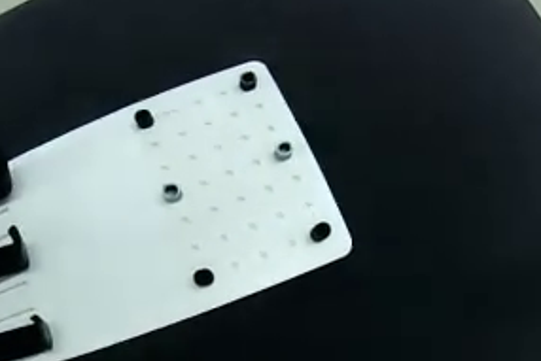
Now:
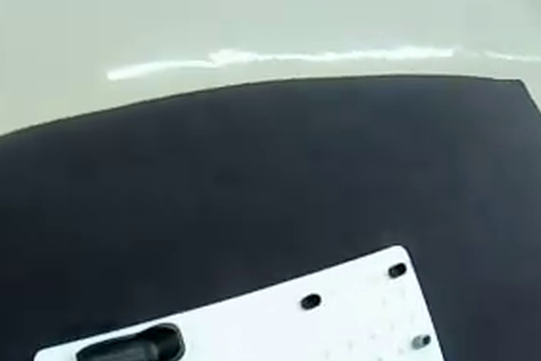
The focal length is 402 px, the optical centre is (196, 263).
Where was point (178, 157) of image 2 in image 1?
[48, 31]
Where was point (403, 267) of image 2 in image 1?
[254, 76]
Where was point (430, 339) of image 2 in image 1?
[295, 150]
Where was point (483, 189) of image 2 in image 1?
[388, 10]
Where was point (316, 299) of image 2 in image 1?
[147, 115]
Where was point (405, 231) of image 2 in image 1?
[275, 52]
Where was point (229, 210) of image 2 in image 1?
[83, 60]
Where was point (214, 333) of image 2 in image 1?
[56, 159]
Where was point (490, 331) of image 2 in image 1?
[400, 150]
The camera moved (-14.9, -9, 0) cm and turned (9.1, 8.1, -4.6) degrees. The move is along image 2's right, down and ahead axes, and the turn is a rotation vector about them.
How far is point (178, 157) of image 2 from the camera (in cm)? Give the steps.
In image 1: (48, 31)
Lens distortion: too large to triangulate
Estimated depth ≈ 31.2 cm
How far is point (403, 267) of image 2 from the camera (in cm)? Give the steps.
In image 1: (254, 76)
Lens distortion: too large to triangulate
Estimated depth ≈ 28.6 cm
